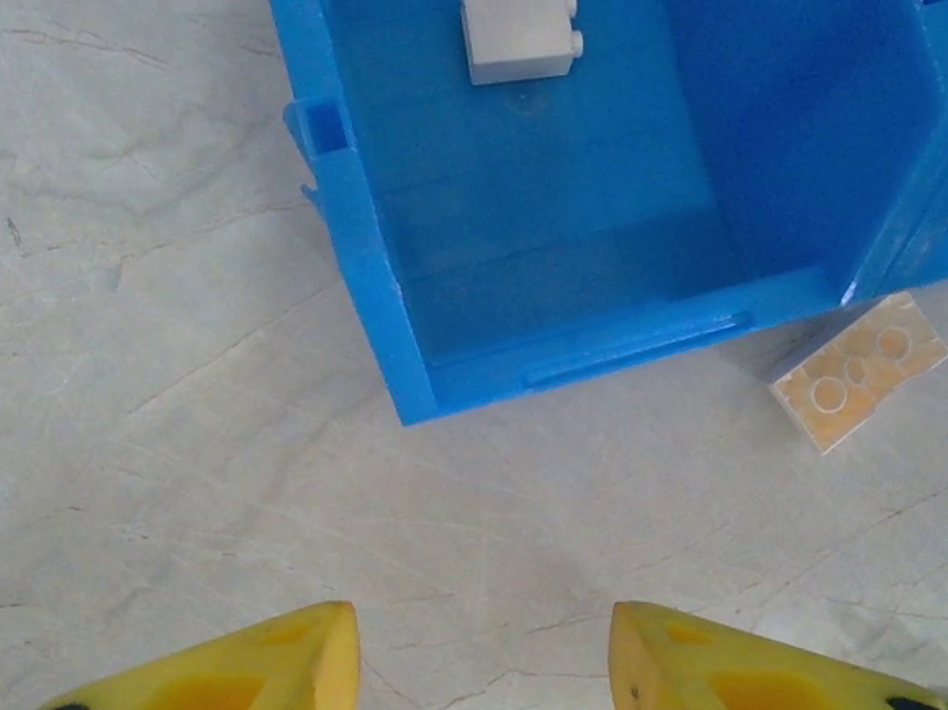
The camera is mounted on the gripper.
Compute the x-y correction (end-effector frame, no approach) needed to point the gripper at the blue bin at (740, 167). (in inches) Format: JSON Positive means right and down.
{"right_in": 3.7, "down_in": -1.8}
Should the end effector go left or right so it's aligned with the beige lego at (832, 391)? Format: JSON
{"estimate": "right"}
Does the TCP fall short of the beige lego at (832, 391) after 7.9 inches along its heading? Format: JSON
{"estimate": false}
